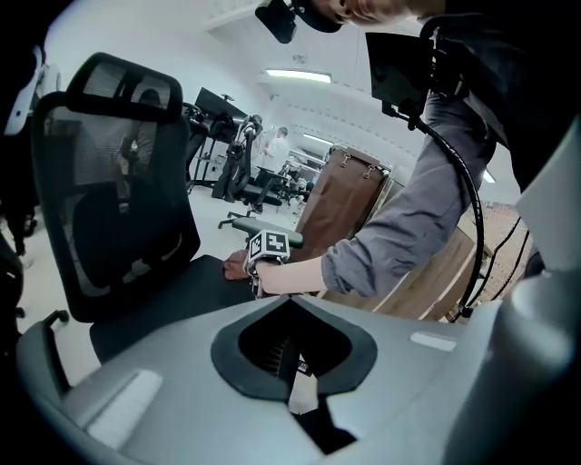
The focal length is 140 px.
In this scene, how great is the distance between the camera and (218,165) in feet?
9.185

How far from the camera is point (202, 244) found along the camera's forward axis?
1.153m

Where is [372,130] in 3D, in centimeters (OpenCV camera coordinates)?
(216.0, -255.3, 283.6)

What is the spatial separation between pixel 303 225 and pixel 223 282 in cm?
51.4

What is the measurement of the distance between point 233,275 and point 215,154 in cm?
292.9

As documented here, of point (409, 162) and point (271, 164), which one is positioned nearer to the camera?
point (271, 164)

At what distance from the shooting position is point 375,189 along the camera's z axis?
60.1cm

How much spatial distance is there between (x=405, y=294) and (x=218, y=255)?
140.7 cm

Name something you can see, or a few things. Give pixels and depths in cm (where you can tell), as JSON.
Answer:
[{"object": "dark cable", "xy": [464, 169]}, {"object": "cloth", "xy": [236, 265], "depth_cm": 44.4}]

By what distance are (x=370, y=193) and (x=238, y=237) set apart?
1.354m

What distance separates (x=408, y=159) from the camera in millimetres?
2951

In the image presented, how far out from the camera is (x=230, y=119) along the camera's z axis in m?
1.922

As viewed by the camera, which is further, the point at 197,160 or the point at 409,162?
the point at 409,162

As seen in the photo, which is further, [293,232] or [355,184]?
[355,184]

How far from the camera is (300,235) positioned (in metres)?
0.448

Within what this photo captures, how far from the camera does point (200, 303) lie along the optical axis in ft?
1.015

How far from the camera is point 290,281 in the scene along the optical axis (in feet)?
0.887

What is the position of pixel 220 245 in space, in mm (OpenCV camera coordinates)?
(-686, 178, 1252)
